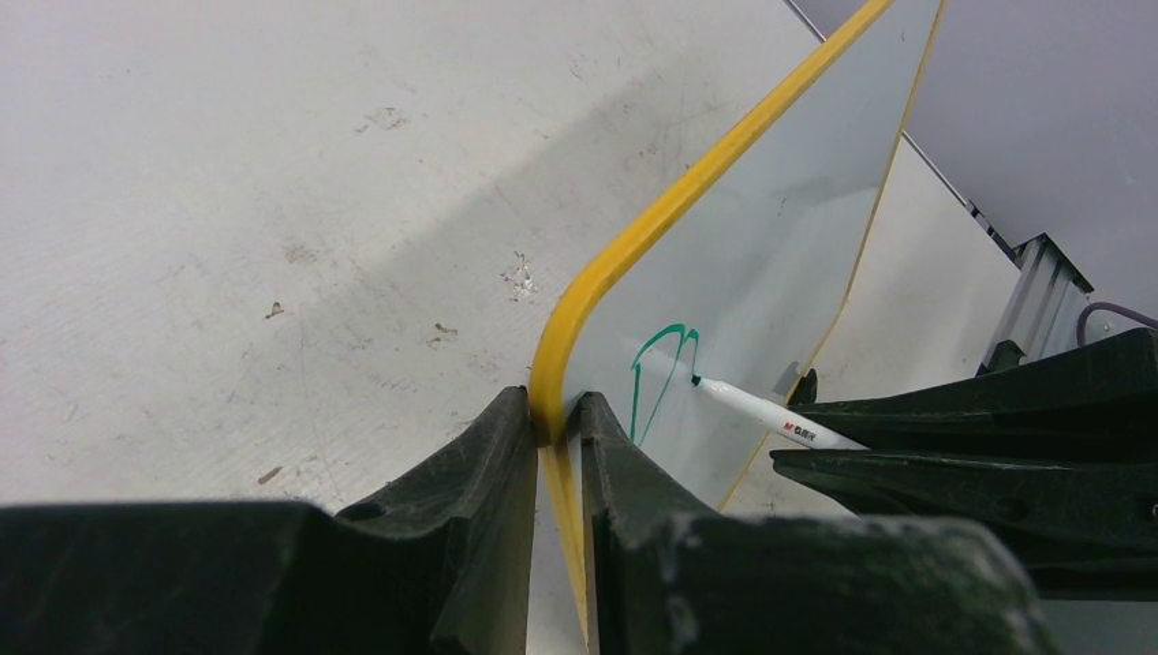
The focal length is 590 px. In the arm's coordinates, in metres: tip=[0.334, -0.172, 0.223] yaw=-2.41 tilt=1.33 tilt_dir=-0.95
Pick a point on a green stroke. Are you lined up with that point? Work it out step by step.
Green stroke: at (678, 328)
Where the gripper would land if lowered vertically: (555, 401)
Offset right in the picture ~ 0.046 m
Offset up in the picture ~ 0.034 m
Picture right, in the arm's axes = (cos(yaw), sin(yaw)) = (cos(-2.41), sin(-2.41)) = (-0.744, -0.668)
Picture up, in the arm's axes = (-sin(yaw), cos(yaw)) = (0.668, -0.744)
Move = offset right * picture right + offset up * picture up = 0.046 * (-0.744, -0.668) + 0.034 * (0.668, -0.744) = (-0.012, -0.056) m
New position = tip + move = (0.334, -0.172) + (-0.012, -0.056) = (0.322, -0.228) m
Length of the move = sqrt((-0.012)**2 + (-0.056)**2) = 0.057 m
Lined up (within 0.02 m)? 0.057 >= 0.02, so no
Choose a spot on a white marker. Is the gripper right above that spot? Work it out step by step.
White marker: at (781, 419)
Where the gripper would land if lowered vertically: (555, 401)
Offset right in the picture ~ 0.115 m
Offset up in the picture ~ 0.020 m (measured parallel to the ground, though from here the point appears below the landing spot)
Picture right, in the arm's axes = (cos(yaw), sin(yaw)) = (cos(-2.41), sin(-2.41)) = (-0.744, -0.668)
Picture up, in the arm's axes = (-sin(yaw), cos(yaw)) = (0.668, -0.744)
Move = offset right * picture right + offset up * picture up = 0.115 * (-0.744, -0.668) + 0.020 * (0.668, -0.744) = (-0.072, -0.092) m
New position = tip + move = (0.334, -0.172) + (-0.072, -0.092) = (0.262, -0.264) m
Length of the move = sqrt((-0.072)**2 + (-0.092)**2) = 0.117 m
Lined up (within 0.02 m)? 0.117 >= 0.02, so no
